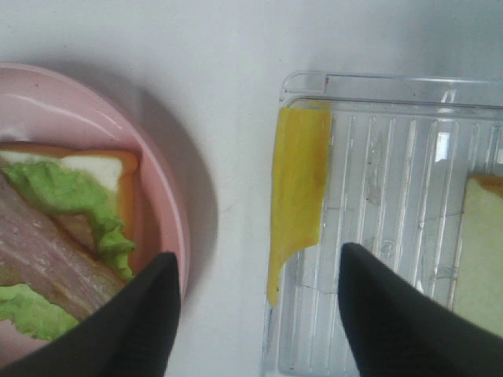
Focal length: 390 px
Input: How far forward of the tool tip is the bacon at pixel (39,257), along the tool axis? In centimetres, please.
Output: 9.8 cm
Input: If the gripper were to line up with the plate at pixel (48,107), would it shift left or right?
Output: left
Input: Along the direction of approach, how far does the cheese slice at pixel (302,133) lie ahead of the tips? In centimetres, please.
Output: 8.3 cm
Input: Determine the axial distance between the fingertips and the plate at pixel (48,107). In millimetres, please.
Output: 141 mm
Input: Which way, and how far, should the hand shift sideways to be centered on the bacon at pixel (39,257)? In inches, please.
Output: left: 4.7 in
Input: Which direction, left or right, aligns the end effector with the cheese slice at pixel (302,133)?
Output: right
